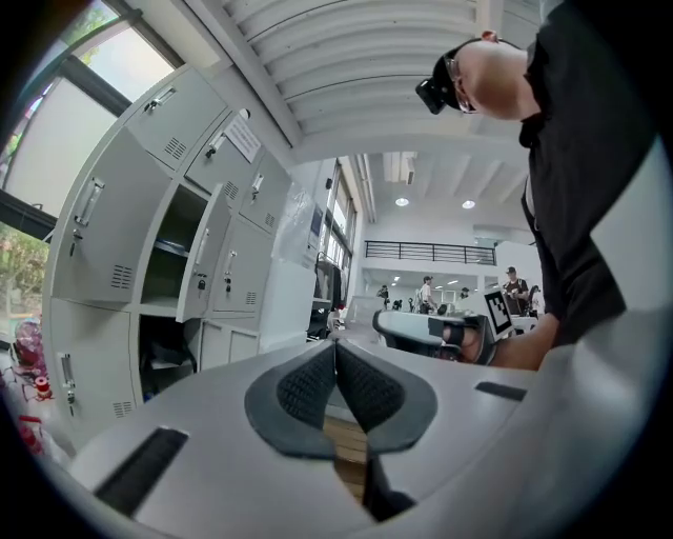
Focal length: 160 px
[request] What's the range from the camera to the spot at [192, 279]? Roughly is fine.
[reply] I'd estimate 0.4m.
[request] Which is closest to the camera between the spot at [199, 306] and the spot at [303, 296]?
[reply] Closer: the spot at [199, 306]
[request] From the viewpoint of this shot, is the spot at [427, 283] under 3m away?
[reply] Nope
